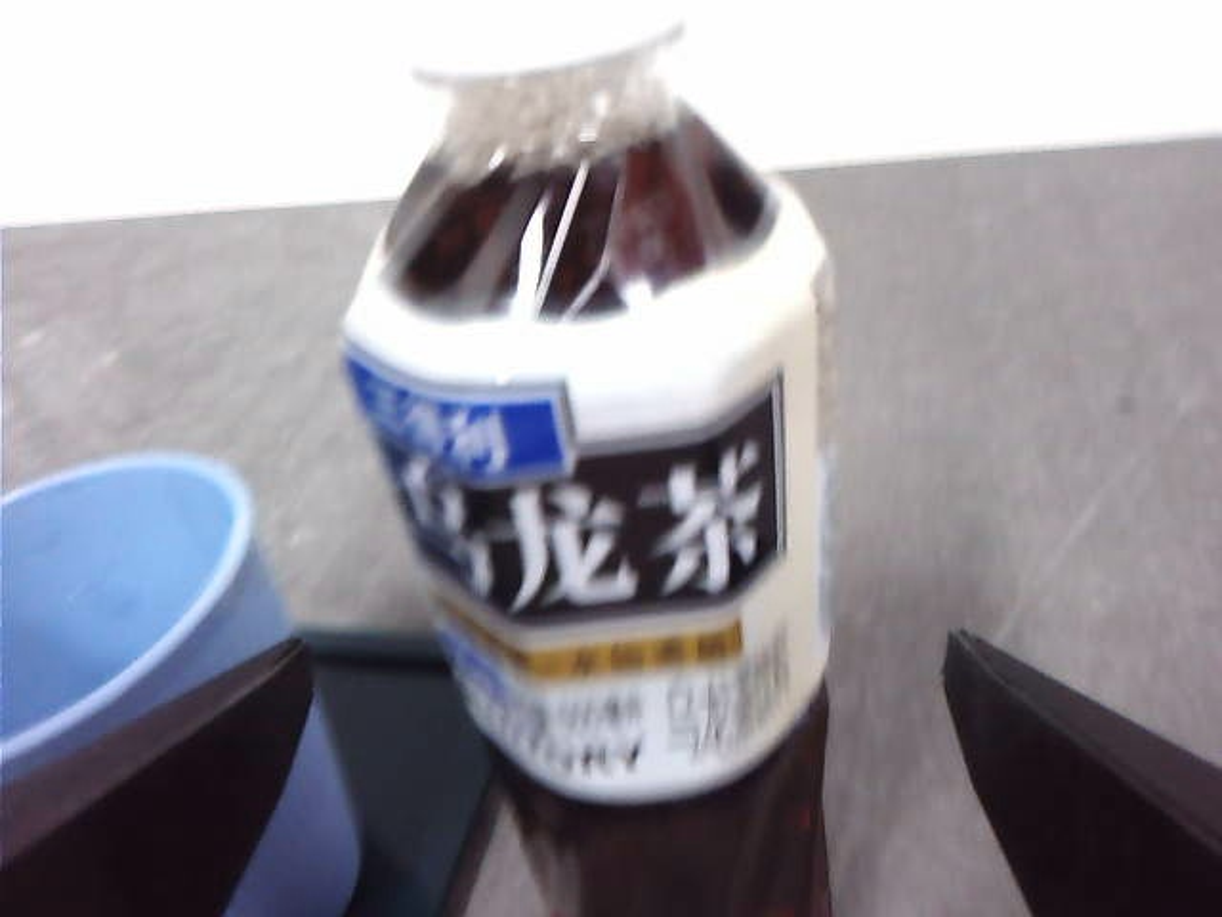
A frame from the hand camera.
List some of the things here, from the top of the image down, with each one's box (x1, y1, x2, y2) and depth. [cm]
- oolong tea bottle: [344, 2, 831, 917], 9.9 cm
- blue plastic cup: [0, 455, 359, 917], 20.8 cm

